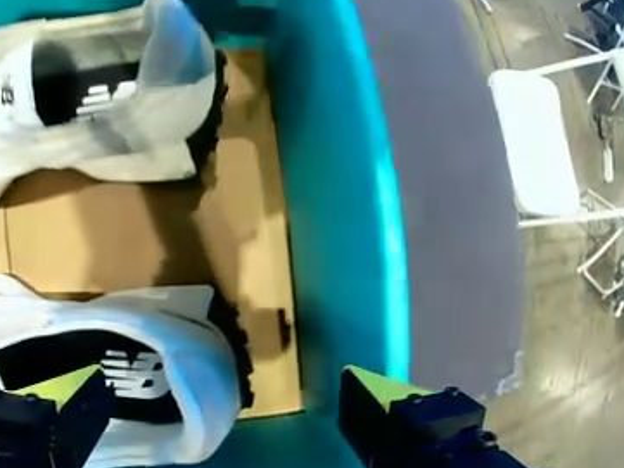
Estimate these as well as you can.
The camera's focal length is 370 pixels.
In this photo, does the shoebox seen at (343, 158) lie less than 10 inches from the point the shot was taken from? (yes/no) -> yes
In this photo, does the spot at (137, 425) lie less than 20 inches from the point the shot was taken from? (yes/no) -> yes
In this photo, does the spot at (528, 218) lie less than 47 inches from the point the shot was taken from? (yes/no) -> yes
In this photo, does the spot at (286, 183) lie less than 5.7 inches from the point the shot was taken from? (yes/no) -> no
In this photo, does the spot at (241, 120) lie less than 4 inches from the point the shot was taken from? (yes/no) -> no
